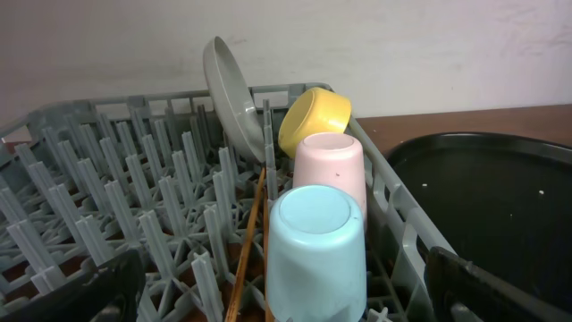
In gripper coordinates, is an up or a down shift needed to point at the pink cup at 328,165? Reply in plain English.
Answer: To aim directly at the pink cup at 328,165, the end effector must shift, in its own frame, down.
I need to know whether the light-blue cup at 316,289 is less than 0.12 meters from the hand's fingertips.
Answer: Yep
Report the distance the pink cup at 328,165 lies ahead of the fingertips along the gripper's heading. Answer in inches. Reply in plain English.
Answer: The gripper's remaining advance to be level with the pink cup at 328,165 is 5.3 inches.
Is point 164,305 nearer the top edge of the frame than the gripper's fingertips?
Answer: Nope.
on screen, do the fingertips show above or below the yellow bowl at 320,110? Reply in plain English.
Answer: In the photo, the fingertips are below the yellow bowl at 320,110.
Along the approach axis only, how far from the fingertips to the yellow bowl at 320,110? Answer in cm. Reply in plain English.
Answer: Measured along the approach axis, the fingertips are short of the yellow bowl at 320,110 by 28.2 centimeters.
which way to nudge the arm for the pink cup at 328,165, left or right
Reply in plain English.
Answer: To center on the pink cup at 328,165, the arm must translate right.
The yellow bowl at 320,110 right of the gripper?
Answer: Yep
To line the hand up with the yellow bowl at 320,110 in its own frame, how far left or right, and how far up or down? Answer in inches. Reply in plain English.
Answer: To center the yellow bowl at 320,110 on the tool axis, the gripper moves 1.7 inches right and 1.2 inches down.
